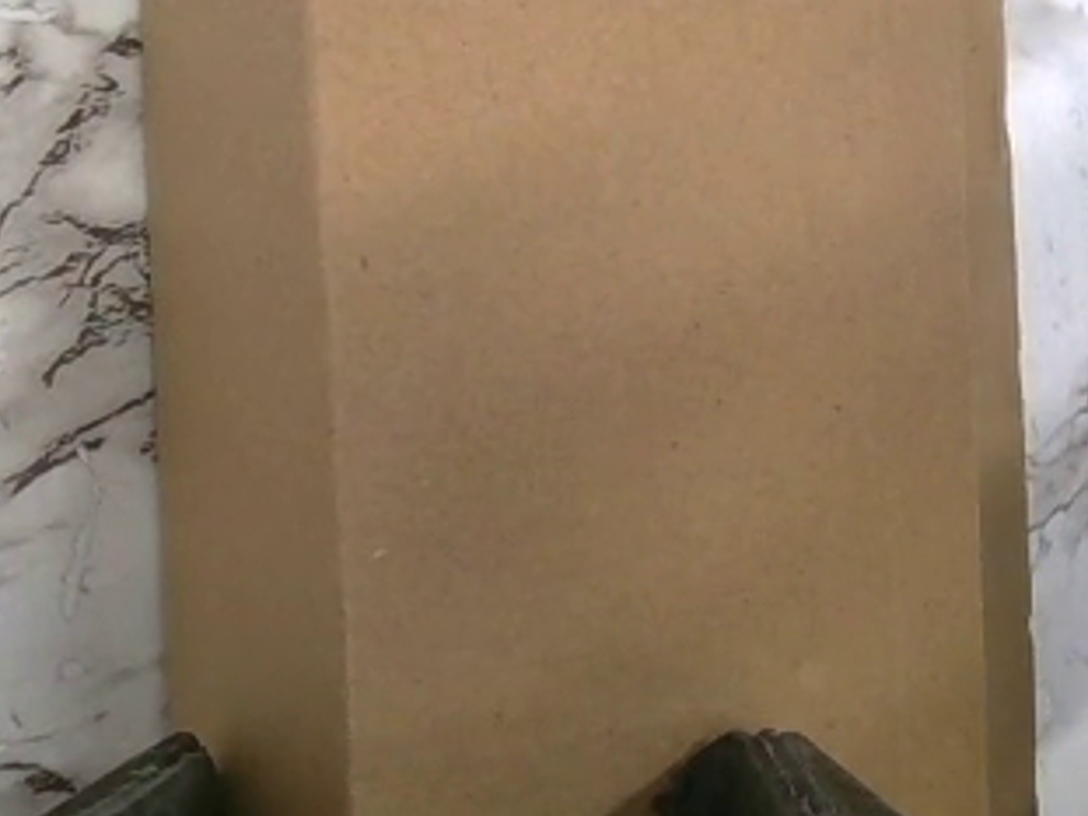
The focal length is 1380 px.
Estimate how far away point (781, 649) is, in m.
0.154
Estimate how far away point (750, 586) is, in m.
0.151
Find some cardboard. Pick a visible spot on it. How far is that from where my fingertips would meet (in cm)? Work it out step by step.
Where the fingertips would meet: at (474, 763), depth ≈ 14.9 cm
Cardboard: at (585, 313), depth ≈ 13.9 cm
Forward = object depth − fingertip depth = 13.9 − 14.9 = -1.0 cm
Right of the fingertips ≈ 1.2 cm
Down from the fingertips ≈ -4.7 cm
Total distance = √(forward² + right² + down²) = √((-1.0)² + 1.2² + (-4.7)²) = 5.0 cm
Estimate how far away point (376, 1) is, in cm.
12.8
